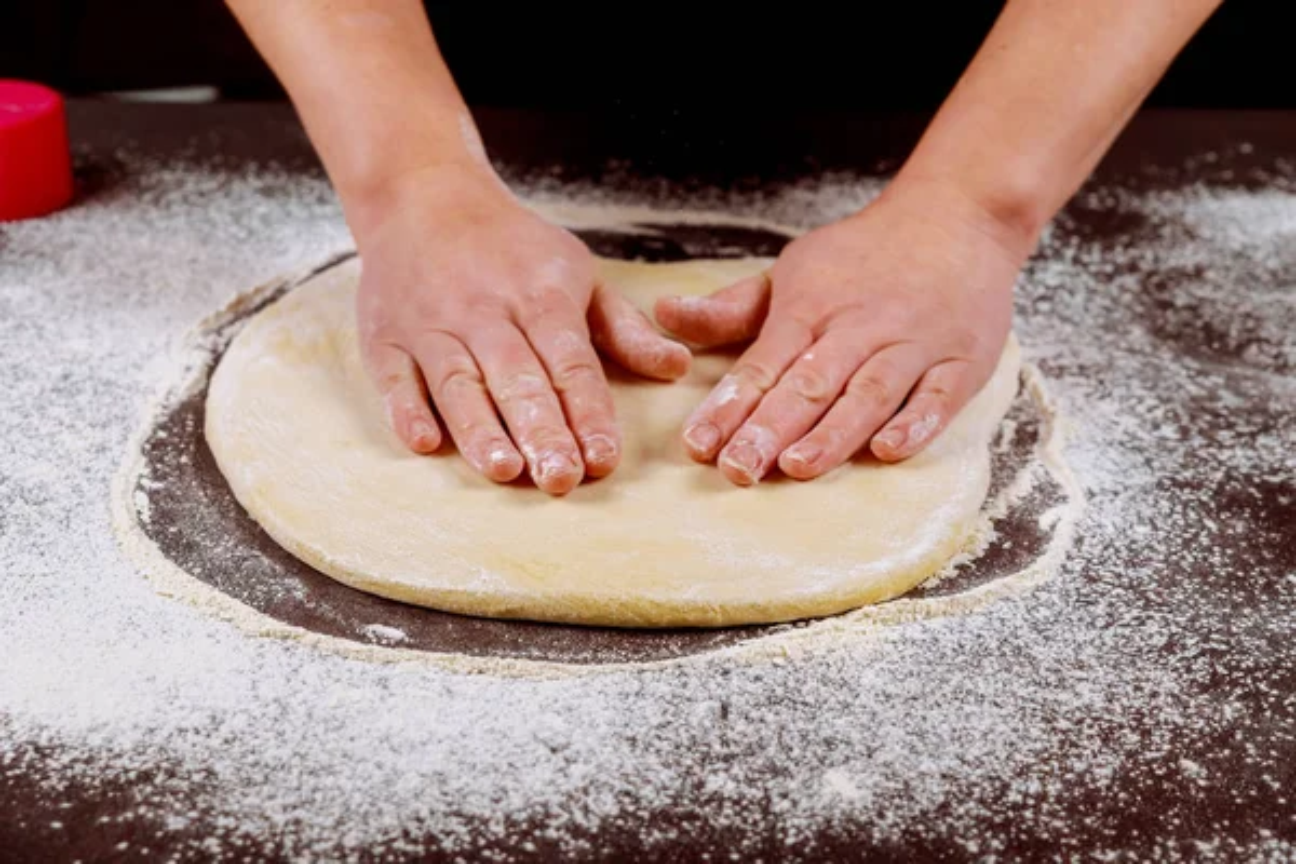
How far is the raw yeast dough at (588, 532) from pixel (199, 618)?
The distance is about 16.7cm.
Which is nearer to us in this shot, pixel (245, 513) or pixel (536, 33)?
The closer one is pixel (245, 513).
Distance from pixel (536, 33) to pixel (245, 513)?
My estimate is 41.6cm.
